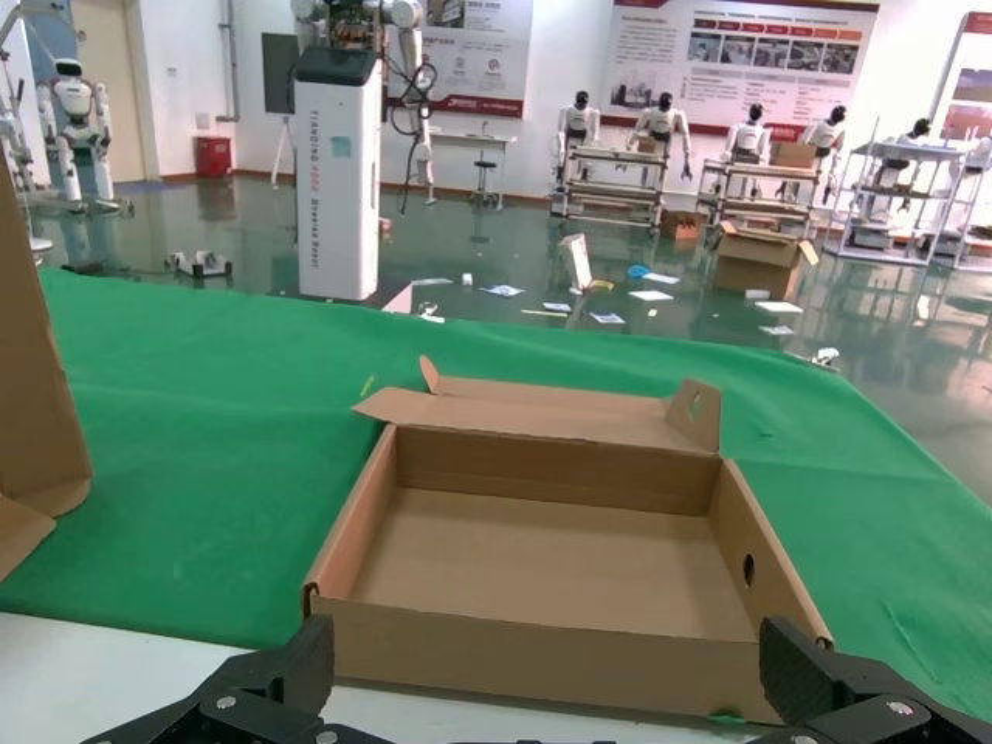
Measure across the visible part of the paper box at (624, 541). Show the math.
True span ≈ 24.7 cm
Edges: (340, 517), (788, 556)
Span in pixels = √((788 − 340)² + (556 − 517)²) = 450 px
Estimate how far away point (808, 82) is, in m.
7.75
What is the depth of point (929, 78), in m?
7.29
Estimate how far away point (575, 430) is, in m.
0.55
